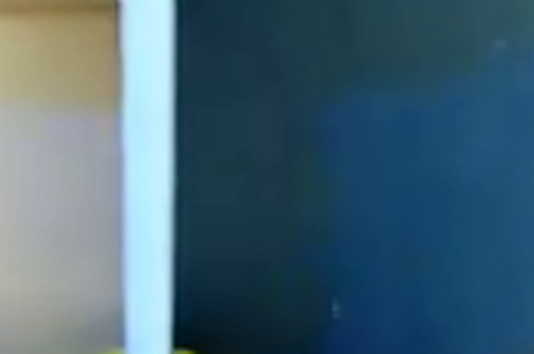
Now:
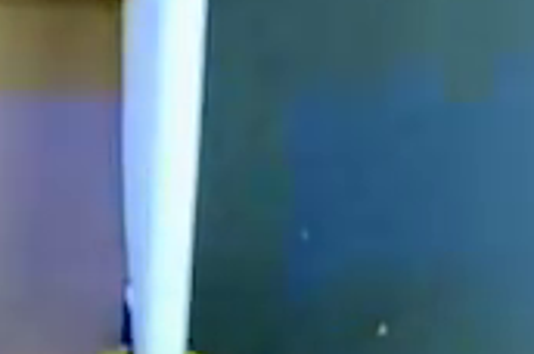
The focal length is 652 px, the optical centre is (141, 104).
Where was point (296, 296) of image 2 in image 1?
[319, 311]
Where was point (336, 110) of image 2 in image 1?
[358, 121]
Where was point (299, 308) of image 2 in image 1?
[323, 324]
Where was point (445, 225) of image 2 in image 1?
[488, 241]
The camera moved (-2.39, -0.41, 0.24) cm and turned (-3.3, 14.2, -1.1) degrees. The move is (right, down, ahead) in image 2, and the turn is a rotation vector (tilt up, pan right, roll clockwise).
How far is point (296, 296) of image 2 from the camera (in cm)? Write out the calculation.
In image 1: (319, 311)
Lens distortion: too large to triangulate
Depth by eye ≈ 10.8 cm
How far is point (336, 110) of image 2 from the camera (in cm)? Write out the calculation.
In image 1: (358, 121)
Lens distortion: too large to triangulate
Depth by eye ≈ 10.8 cm
